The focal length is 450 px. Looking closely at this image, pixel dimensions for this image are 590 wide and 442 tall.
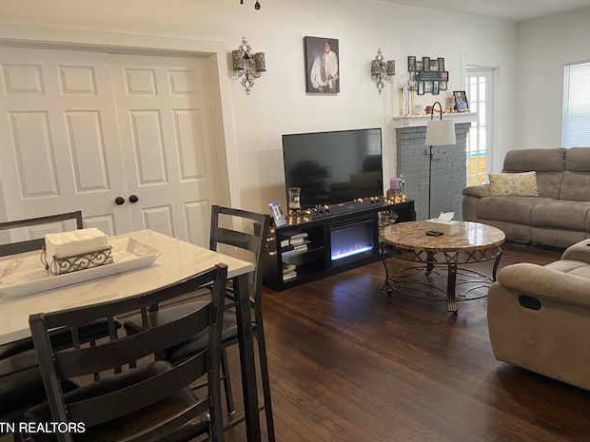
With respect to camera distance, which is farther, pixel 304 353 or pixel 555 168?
pixel 555 168

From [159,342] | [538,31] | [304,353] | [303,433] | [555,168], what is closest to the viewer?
[159,342]

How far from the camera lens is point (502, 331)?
238 centimetres

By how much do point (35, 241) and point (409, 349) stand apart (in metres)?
2.10

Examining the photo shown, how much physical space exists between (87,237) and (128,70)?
2.35 m

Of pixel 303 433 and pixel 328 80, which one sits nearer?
pixel 303 433

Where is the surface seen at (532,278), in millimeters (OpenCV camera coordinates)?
(1158, 279, 2206)

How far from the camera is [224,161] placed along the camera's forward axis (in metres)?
3.95

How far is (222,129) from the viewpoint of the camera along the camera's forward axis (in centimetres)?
388

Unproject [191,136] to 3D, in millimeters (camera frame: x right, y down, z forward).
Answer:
(-892, -732, 3894)

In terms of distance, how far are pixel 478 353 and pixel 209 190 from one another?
2526mm

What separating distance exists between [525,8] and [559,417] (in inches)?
217

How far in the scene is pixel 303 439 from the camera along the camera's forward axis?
1.97 meters

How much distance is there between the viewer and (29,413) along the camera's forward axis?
4.12 ft

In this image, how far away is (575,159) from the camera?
4.88 metres

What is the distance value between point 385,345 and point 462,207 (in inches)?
120

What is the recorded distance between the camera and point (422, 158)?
539 cm

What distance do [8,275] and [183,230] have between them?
230cm

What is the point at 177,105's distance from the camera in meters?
3.78

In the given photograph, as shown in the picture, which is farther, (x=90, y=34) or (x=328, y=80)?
(x=328, y=80)

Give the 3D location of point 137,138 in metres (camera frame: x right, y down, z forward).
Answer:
(-1.26, -0.66, 3.60)

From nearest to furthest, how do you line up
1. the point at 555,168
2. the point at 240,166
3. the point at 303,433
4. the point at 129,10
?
1. the point at 303,433
2. the point at 129,10
3. the point at 240,166
4. the point at 555,168

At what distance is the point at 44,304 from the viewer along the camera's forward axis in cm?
132
